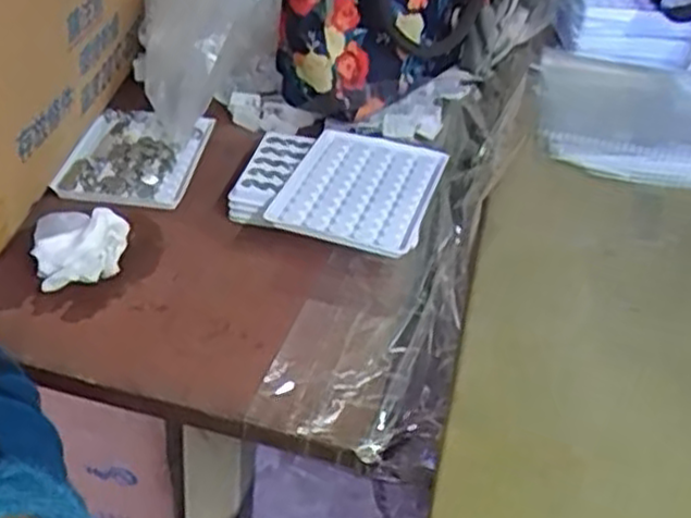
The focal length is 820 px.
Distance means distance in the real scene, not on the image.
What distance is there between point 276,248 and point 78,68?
0.196 meters

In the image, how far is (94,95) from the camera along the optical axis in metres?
0.617

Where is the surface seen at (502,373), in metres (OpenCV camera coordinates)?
(0.077, 0.057, 0.410)

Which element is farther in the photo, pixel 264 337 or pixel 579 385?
pixel 264 337

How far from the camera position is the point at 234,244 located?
1.778 feet

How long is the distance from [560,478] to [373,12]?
40.0 cm

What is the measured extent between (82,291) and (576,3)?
48.6cm

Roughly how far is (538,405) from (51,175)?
1.159 feet

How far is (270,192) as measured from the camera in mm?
547

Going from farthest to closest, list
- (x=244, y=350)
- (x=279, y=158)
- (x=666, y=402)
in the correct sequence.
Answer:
(x=279, y=158)
(x=244, y=350)
(x=666, y=402)

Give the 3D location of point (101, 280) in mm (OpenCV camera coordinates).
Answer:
(-147, 13, 489)

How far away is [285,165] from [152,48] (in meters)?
0.154

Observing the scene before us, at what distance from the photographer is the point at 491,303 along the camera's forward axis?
457 mm

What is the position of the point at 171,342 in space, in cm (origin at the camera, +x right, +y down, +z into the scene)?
(-9.8, 4.7, 46.1)

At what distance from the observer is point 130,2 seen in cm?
68.1

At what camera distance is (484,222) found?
51.5 centimetres

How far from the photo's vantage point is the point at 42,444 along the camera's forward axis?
324 millimetres

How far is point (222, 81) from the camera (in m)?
0.683

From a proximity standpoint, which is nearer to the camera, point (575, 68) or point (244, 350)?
point (244, 350)

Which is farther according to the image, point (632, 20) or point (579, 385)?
point (632, 20)

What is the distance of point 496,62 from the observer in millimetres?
726

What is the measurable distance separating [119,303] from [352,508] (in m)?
0.626

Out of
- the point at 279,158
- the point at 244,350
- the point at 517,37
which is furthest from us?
the point at 517,37
